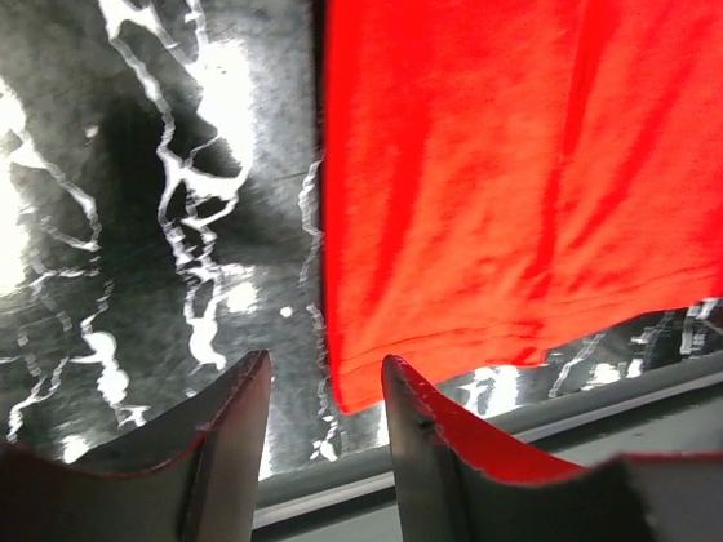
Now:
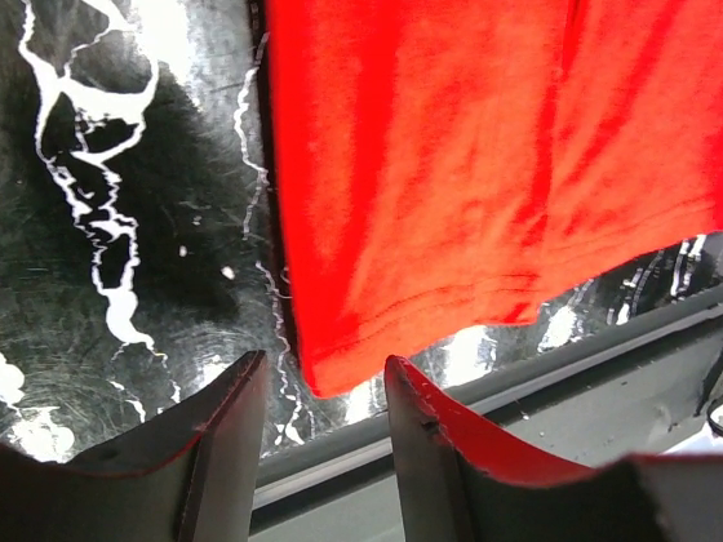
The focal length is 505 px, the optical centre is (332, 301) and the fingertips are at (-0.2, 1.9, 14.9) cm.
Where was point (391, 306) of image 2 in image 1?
[410, 339]
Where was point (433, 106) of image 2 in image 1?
[453, 182]
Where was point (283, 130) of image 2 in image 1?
[329, 199]
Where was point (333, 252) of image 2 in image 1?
[365, 291]
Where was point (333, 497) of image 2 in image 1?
[359, 513]
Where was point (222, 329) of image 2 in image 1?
[277, 357]
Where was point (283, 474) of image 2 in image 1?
[317, 488]
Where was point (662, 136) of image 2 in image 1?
[661, 210]
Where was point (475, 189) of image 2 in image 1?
[488, 248]
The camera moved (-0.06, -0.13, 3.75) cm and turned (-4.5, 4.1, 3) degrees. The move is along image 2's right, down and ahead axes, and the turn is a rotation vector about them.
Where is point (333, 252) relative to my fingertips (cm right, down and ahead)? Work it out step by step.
In image 1: (365, 291)
Lens distortion: small
With the camera's turn undone = (365, 291) rotated by (4.5, -4.1, -3) degrees = (327, 250)
Disparity in x = 327 - 333 = -6 px, too small to triangulate
Depth by eye ≈ 15.6 cm
Right of the camera = (x - centre x) * depth / focal length = (333 - 332) * 15.6 / 505 = 0.0 cm
Down from the camera = (y - centre y) * depth / focal length = (252 - 301) * 15.6 / 505 = -1.5 cm
Offset = (right, down, depth) - fingertips = (0.0, -1.5, 15.6) - (-0.2, 1.9, 14.9) = (0.2, -3.4, 0.7) cm
Between the fingers? no
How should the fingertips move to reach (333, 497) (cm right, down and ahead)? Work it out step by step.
In image 1: (359, 513)
Lens distortion: small
With the camera's turn undone = (359, 513) rotated by (4.5, -4.1, -3) degrees = (332, 467)
Disparity in y = 467 - 497 = -30 px
Pixels from centre = 467 - 301 = 166 px
Depth = (focal length * move down - pixels from centre * move ahead) / disparity = (505 * (-0.13) - 166 * 3.75) / (-30) = (-65.65 - 622.5) / (-30) = -688.15 / (-30) = 22.9 cm
Right of the camera = (x - centre x) * depth / focal length = (333 - 332) * 22.9 / 505 = 0.0 cm
Down from the camera = (y - centre y) * depth / focal length = (497 - 301) * 22.9 / 505 = 8.9 cm
Offset = (right, down, depth) - fingertips = (0.0, 8.9, 22.9) - (-0.2, 1.9, 14.9) = (0.2, 7.0, 8.0) cm
Between the fingers? no
